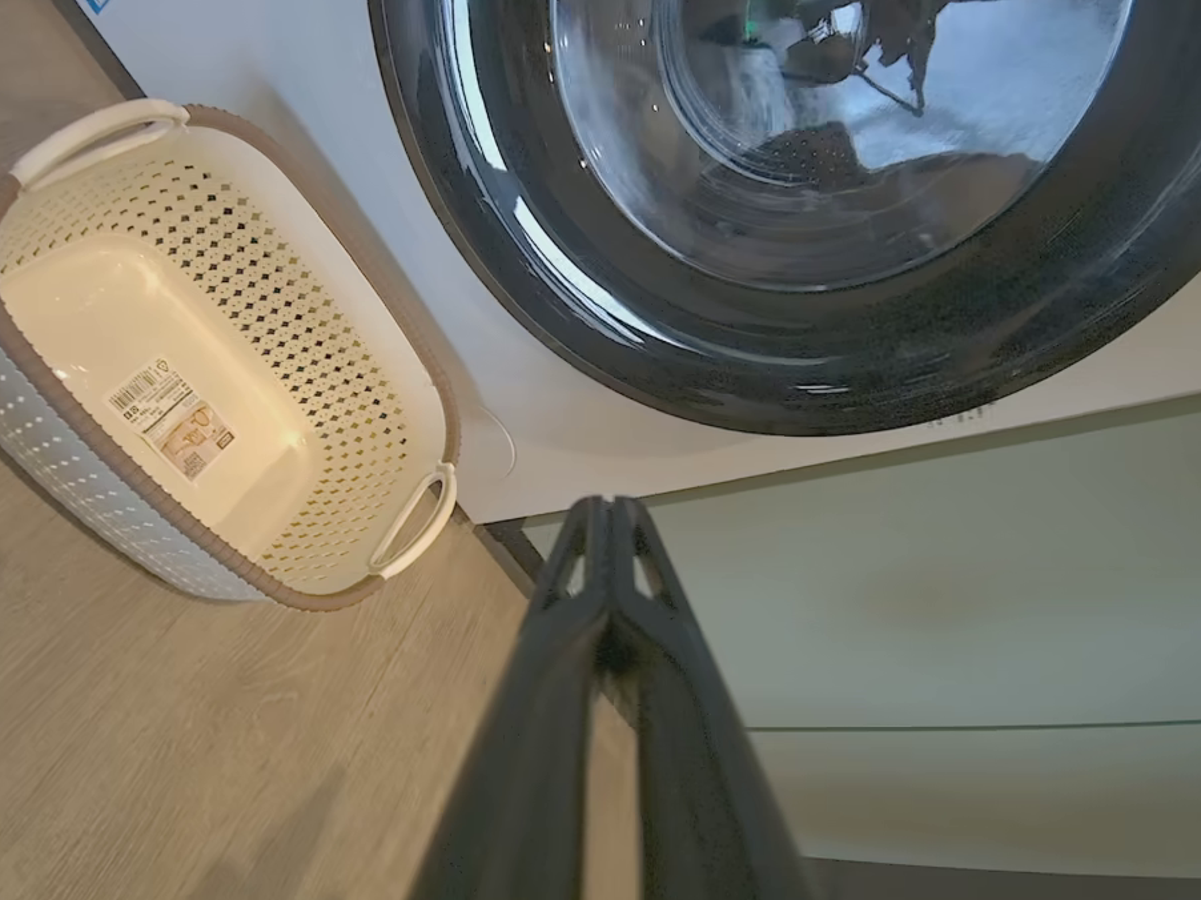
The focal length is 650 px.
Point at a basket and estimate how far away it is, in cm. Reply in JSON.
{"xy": [321, 361], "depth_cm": 52.8}
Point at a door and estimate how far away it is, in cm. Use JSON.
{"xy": [827, 373], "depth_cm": 43.0}
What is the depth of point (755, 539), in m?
0.592
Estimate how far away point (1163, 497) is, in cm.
45.1
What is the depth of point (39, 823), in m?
0.352
